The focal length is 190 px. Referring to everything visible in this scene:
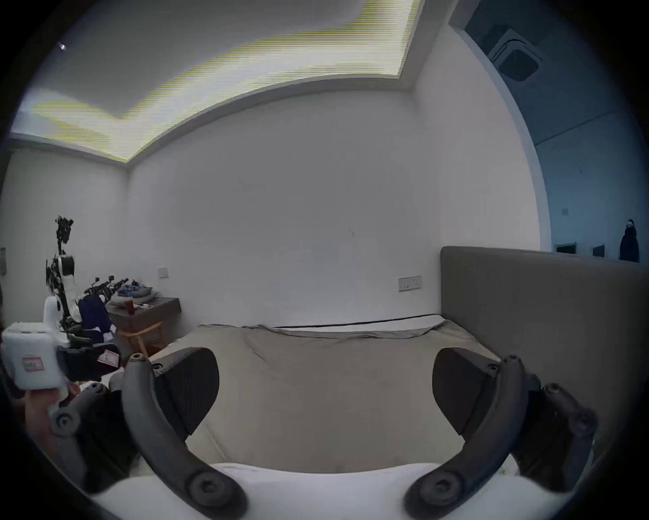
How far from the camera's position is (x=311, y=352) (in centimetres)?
100.2

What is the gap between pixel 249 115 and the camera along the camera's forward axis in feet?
4.187

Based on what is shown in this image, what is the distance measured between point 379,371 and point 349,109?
5.680 ft

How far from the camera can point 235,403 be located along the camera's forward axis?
0.582 m

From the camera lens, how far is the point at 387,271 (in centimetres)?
129.6

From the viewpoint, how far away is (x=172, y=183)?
138.6 centimetres

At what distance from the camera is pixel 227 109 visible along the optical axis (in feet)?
4.045

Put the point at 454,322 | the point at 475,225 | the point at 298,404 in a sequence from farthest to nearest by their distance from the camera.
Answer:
the point at 454,322 → the point at 475,225 → the point at 298,404

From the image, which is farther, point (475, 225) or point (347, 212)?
point (347, 212)

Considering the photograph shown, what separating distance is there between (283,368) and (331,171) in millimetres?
1263

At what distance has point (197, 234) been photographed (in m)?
1.405

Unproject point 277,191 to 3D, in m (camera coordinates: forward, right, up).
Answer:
(1.318, -0.345, 0.500)

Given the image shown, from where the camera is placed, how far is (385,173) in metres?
1.224

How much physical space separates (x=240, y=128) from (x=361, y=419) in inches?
79.80

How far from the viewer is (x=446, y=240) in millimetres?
1207

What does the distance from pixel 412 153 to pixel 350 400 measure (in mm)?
1539

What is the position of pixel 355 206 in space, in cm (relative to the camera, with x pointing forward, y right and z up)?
(127.3, 21.0, 37.3)

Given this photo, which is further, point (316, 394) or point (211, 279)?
point (211, 279)

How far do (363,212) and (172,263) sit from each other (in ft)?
5.726

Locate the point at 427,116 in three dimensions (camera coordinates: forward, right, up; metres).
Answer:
(1.091, 0.812, 1.126)

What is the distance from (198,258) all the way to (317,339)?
3.915 feet

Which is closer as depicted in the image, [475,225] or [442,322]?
[475,225]

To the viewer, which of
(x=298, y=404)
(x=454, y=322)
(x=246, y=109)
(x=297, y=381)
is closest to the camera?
(x=298, y=404)
